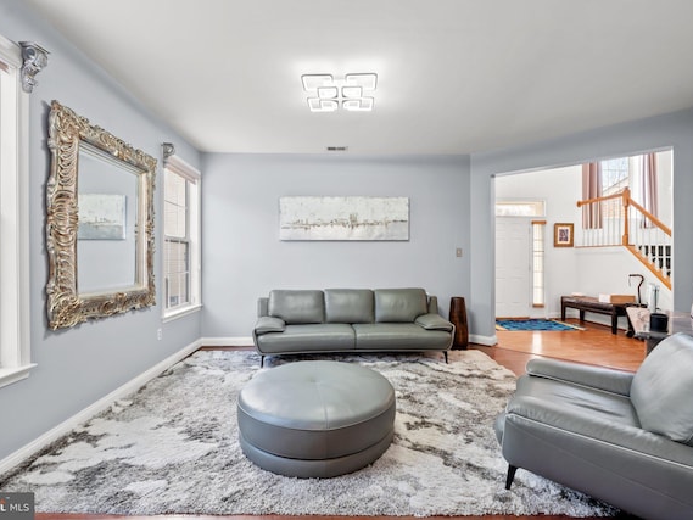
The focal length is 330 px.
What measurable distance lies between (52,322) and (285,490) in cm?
177

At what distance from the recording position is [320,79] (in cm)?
257

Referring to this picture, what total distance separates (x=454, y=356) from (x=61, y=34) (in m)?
4.49

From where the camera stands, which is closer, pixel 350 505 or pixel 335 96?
pixel 350 505

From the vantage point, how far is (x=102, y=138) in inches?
96.0

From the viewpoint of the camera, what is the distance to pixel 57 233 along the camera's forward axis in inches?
80.7

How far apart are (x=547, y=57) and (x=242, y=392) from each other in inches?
121

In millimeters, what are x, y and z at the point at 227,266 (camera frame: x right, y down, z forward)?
(-1613, 80, 4388)

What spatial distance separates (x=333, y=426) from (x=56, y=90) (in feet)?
8.84

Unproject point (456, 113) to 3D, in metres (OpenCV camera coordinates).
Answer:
(1.08, -1.45, 3.27)

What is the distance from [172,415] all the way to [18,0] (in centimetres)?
274

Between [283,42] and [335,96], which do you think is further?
[335,96]

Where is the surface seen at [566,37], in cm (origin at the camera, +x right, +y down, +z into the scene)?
(143, -145, 216)

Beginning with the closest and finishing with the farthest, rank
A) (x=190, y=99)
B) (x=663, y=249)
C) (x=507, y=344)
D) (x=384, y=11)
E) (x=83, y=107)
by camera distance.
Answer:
(x=384, y=11)
(x=83, y=107)
(x=190, y=99)
(x=507, y=344)
(x=663, y=249)

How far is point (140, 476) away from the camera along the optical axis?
1735 mm

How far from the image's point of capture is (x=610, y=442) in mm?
1359

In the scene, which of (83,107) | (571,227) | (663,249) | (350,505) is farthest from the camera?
(571,227)

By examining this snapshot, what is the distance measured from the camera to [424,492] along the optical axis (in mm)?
1654

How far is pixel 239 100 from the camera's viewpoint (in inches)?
116

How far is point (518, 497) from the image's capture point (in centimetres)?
163

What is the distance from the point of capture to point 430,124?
3530 millimetres

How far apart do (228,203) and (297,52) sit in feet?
8.25
